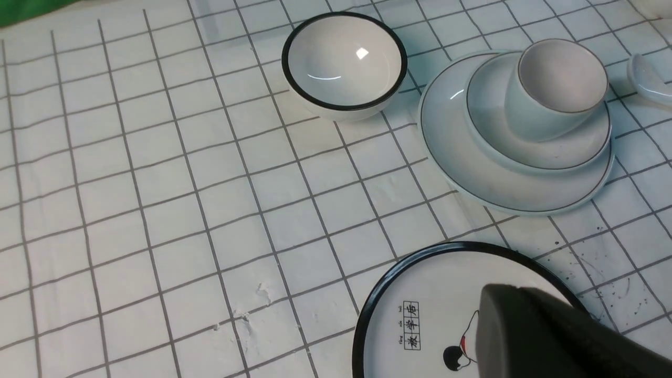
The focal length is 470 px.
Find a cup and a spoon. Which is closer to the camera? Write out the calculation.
Cup: at (558, 84), depth ≈ 40.2 cm
Spoon: at (644, 79), depth ≈ 48.4 cm
Compare the depths: 40.2 < 48.4
Closer: cup
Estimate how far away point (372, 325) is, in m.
0.37
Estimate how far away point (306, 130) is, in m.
0.46
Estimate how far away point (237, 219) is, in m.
0.41
